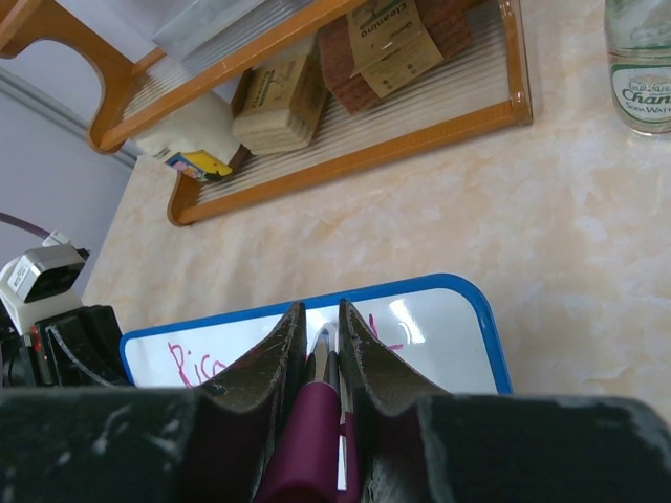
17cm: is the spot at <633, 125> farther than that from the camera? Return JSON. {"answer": true}
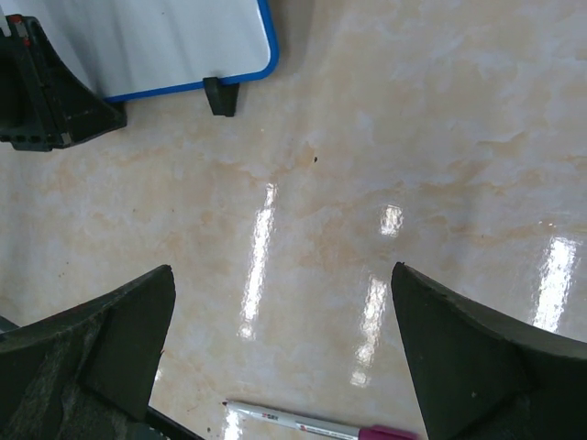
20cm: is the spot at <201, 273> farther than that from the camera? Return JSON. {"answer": true}
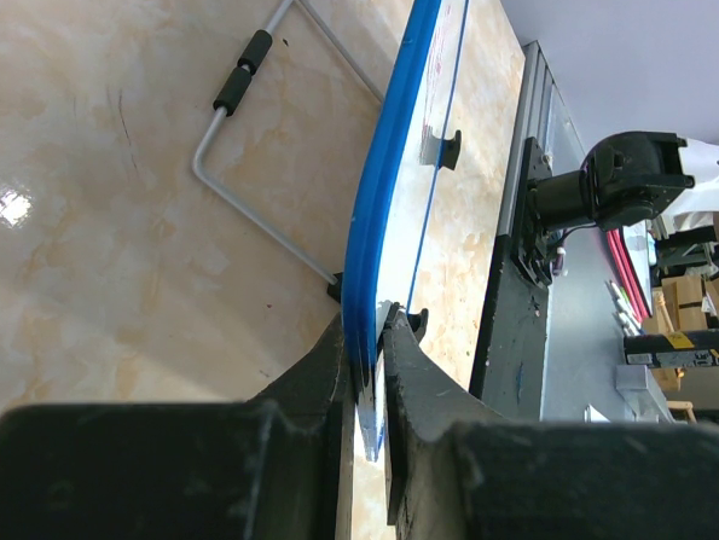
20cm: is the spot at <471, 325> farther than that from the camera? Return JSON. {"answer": true}
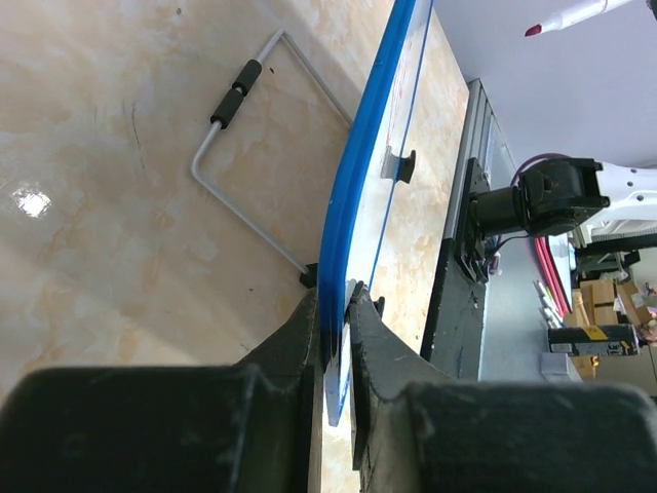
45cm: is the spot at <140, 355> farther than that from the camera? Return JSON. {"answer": false}
